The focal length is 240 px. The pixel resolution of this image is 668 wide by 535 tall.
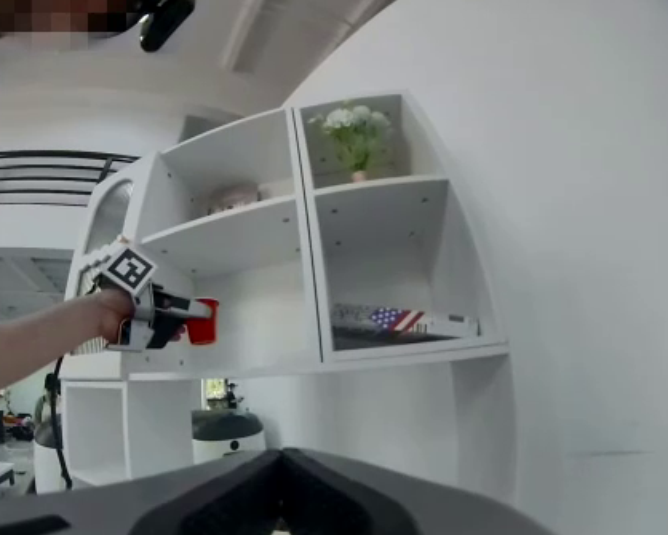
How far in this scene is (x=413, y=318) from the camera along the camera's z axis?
0.396 m

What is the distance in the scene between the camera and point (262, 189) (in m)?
0.788

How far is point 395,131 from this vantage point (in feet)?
2.126

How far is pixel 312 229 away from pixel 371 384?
2.030 feet

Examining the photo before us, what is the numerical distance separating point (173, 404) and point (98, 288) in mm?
368

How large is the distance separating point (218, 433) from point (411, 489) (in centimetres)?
131.8

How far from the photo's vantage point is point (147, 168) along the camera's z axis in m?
0.559

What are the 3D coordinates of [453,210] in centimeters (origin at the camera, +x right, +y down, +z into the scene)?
(22.6, -11.3, 46.0)

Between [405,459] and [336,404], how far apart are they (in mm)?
377

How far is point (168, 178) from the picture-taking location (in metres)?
0.627

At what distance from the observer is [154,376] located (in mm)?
332

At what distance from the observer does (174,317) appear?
329mm

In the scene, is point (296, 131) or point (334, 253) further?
point (334, 253)

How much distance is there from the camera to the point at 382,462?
0.625 meters

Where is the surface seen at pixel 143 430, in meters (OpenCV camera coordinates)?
(-0.392, 0.327, 0.325)

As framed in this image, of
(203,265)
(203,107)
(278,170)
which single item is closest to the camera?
(203,265)

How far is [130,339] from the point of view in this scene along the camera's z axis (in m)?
0.256

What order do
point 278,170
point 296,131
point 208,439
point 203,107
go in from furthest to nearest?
point 203,107 > point 208,439 > point 278,170 > point 296,131

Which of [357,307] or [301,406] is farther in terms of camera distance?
[301,406]

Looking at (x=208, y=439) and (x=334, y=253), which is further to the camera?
(x=208, y=439)

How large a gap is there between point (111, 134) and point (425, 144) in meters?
3.636

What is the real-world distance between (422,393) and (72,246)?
8.479 ft

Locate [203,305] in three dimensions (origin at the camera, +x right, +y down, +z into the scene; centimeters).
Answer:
(-21.3, 5.7, 35.6)
